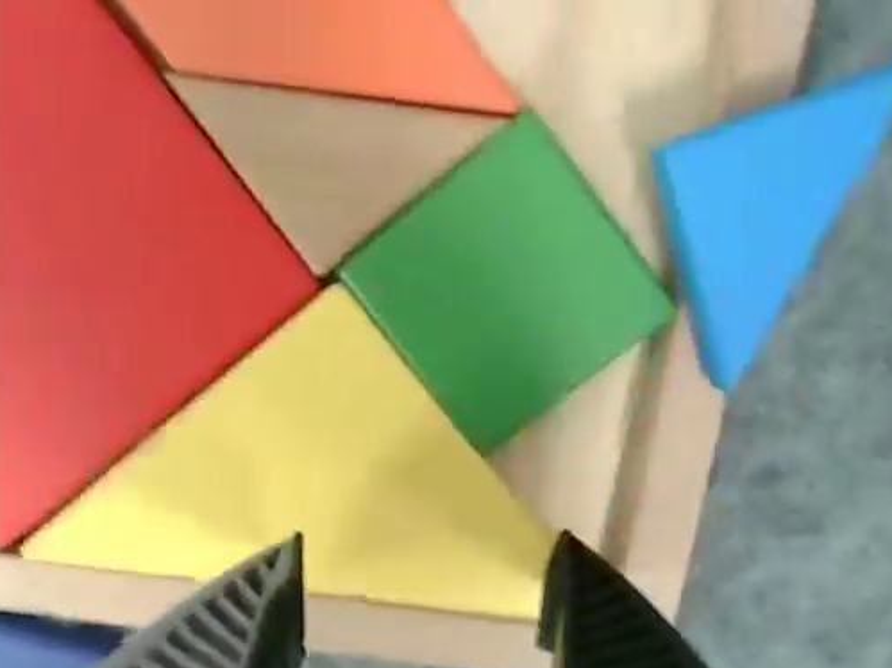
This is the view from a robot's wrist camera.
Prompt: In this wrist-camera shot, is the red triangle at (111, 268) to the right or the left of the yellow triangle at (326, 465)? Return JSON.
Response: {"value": "left"}

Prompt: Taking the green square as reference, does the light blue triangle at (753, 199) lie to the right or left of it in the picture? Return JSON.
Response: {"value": "right"}

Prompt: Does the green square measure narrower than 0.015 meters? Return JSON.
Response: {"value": false}

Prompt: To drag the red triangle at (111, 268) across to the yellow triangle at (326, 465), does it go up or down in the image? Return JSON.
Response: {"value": "down"}

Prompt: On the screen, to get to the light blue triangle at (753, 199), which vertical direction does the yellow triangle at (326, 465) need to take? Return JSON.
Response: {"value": "up"}

